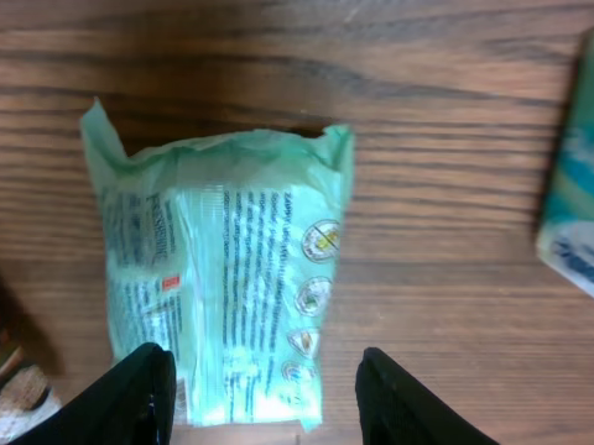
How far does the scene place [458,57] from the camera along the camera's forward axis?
120 mm

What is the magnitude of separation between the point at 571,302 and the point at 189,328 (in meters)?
0.146

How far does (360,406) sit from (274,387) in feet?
0.141

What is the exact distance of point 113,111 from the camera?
0.377ft

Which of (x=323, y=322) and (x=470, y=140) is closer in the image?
(x=470, y=140)

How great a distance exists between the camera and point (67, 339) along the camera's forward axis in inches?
5.89

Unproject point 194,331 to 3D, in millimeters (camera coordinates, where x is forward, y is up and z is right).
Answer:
(115, -32, -30)

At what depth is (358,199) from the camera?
0.136 m

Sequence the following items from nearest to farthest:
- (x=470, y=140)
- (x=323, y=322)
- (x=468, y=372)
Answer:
(x=470, y=140) < (x=323, y=322) < (x=468, y=372)

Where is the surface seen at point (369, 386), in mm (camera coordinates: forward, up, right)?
(88, -35, 15)

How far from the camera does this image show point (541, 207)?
0.474 feet

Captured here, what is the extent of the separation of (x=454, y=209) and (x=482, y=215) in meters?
0.010

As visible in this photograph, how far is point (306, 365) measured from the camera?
0.421 feet

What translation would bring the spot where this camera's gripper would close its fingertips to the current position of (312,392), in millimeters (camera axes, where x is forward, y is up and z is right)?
(40, -23, 14)

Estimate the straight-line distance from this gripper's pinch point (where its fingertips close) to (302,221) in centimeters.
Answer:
3.7

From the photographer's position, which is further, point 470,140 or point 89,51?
point 470,140

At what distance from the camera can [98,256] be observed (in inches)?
5.34

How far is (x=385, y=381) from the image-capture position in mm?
77

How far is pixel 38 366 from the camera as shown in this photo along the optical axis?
6.06 inches

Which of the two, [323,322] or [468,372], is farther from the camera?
[468,372]

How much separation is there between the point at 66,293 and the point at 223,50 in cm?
10.3

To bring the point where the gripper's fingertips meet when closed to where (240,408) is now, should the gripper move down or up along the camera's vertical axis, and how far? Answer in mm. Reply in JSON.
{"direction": "down", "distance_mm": 28}

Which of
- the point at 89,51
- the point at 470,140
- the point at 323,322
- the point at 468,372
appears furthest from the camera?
the point at 468,372

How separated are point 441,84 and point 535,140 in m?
0.038

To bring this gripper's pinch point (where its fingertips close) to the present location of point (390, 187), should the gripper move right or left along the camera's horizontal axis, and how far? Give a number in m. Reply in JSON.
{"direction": "right", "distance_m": 0.039}

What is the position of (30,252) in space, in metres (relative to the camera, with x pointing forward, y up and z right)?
(0.132, -0.011, -0.093)

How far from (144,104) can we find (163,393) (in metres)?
0.080
